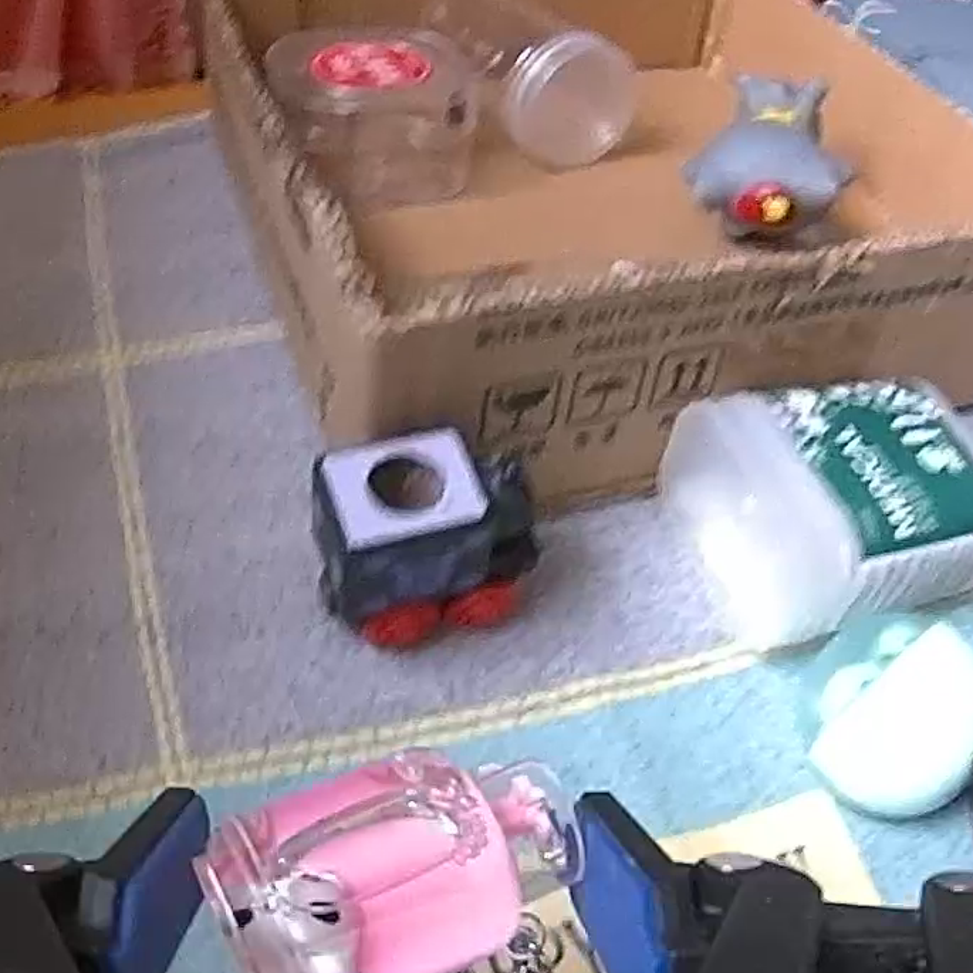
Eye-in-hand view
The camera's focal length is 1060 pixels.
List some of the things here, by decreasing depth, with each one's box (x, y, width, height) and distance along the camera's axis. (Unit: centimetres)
- clear plastic jar: [263, 27, 213, 180]; 33.9 cm
- gray toy figure: [683, 74, 172, 167]; 31.9 cm
- toy train car: [311, 428, 227, 221]; 22.8 cm

